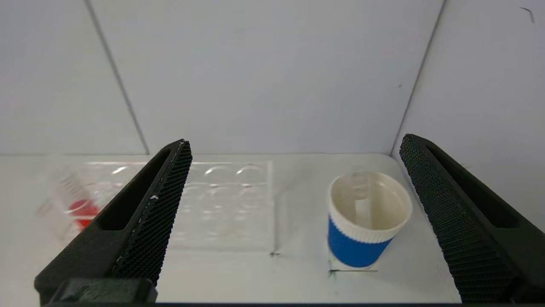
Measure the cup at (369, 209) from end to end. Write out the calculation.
Physical size ≈ 9.8 cm
Endpoints: (369, 265), (370, 172)
Size in pixels = √((370 − 369)² + (265 − 172)²) = 93 px
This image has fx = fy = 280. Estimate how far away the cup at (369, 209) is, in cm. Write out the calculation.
Depth = focal length × physical size ÷ size in pixels = 280 × 9.8 ÷ 93 = 29.5 cm
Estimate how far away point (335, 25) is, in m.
0.326
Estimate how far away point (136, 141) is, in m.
0.438
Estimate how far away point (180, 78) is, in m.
0.368
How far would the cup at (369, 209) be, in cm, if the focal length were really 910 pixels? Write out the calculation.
Depth = focal length × physical size ÷ size in pixels = 910 × 9.8 ÷ 93 = 95.9 cm
